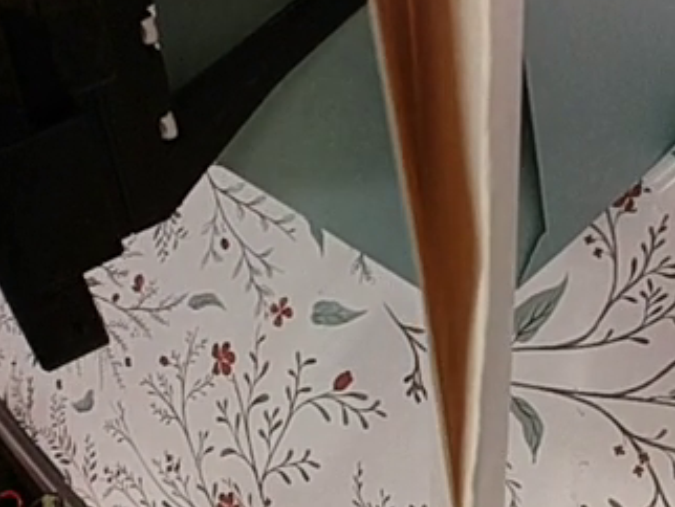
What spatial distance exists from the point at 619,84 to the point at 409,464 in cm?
17.4

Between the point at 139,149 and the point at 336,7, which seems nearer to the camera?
the point at 139,149

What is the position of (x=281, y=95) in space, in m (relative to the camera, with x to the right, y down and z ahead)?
(-0.014, -0.038, 0.169)

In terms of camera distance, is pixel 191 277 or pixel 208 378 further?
pixel 191 277

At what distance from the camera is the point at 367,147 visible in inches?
7.38

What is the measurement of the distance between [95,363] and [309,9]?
1.171ft

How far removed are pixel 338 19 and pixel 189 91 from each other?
0.039 meters

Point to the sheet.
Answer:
(462,120)

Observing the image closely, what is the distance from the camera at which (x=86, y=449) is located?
0.436m

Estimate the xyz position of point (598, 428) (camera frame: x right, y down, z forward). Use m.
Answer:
(0.093, 0.066, 0.244)

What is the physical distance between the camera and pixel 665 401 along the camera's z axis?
0.231 m

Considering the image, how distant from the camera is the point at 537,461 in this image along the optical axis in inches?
10.07

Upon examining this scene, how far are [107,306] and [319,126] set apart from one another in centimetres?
32.4

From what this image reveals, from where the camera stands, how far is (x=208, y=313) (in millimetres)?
392

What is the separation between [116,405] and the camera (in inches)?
16.79

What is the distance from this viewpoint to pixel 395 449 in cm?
29.6

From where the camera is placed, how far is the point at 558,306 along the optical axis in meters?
0.266

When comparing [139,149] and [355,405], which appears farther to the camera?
[355,405]
